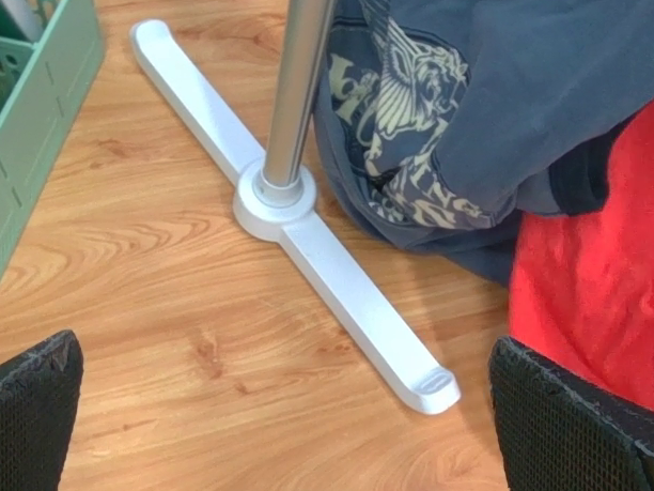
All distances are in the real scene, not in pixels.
| range the spot at 351,18 to the spot at 34,58 | 20.3 cm. |
| camera-to-spot at 239,369 distance | 45.1 cm. |
| the spot at 97,477 distance from lens | 40.6 cm. |
